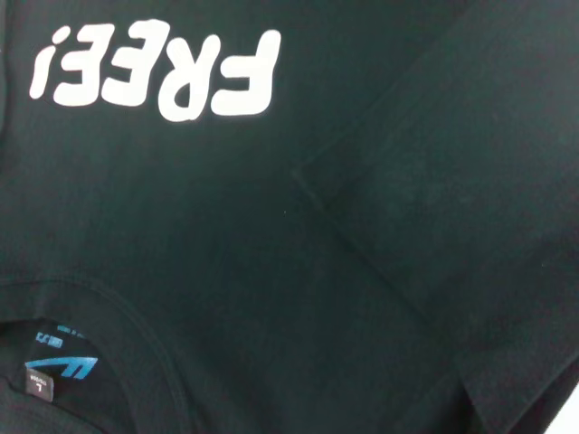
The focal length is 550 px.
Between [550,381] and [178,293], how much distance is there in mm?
161

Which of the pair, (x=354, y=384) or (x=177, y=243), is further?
(x=177, y=243)

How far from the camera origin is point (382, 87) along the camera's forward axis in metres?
0.246

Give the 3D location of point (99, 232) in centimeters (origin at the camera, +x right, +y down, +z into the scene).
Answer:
(-10.3, 0.7, 29.0)

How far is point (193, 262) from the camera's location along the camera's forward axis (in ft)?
0.859

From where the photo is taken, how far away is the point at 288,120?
26.1 centimetres

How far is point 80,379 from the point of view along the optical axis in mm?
270

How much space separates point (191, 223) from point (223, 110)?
0.197 feet

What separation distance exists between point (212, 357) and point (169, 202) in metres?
0.082

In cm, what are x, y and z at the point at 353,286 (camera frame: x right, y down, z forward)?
(2.4, 2.8, 22.7)

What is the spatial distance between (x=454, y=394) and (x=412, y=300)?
0.122 feet

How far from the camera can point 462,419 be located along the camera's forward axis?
198mm

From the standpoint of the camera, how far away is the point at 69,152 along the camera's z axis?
31.6 cm

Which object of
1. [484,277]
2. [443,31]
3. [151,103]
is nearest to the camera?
[484,277]

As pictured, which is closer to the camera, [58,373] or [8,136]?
[58,373]

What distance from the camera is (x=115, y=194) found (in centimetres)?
29.3

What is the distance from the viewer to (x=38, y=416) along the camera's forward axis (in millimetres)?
270

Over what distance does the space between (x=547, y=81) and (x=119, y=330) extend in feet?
0.720

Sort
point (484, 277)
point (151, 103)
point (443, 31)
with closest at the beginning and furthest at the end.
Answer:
point (484, 277) < point (443, 31) < point (151, 103)

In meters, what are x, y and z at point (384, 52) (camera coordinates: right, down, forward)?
(0.040, -0.075, 0.250)

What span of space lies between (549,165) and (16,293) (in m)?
0.272

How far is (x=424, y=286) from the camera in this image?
0.216 meters

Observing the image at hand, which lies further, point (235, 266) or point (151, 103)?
point (151, 103)
